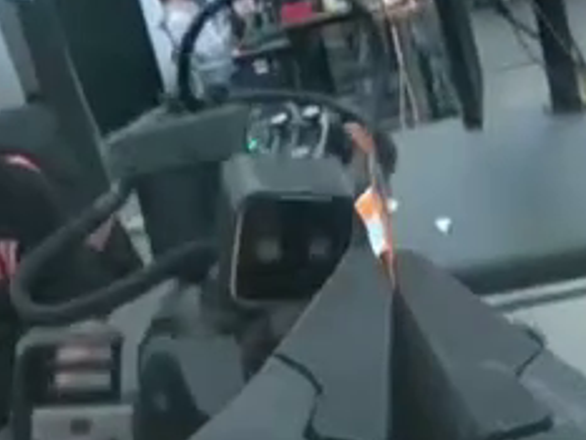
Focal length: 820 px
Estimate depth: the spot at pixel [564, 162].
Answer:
107.7 cm.
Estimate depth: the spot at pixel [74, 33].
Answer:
456.4 cm.
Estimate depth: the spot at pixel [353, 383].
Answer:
7.0 cm.
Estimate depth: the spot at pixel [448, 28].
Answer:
82.8 cm.
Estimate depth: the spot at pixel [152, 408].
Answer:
25.8 cm.
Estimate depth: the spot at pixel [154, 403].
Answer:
25.7 cm.
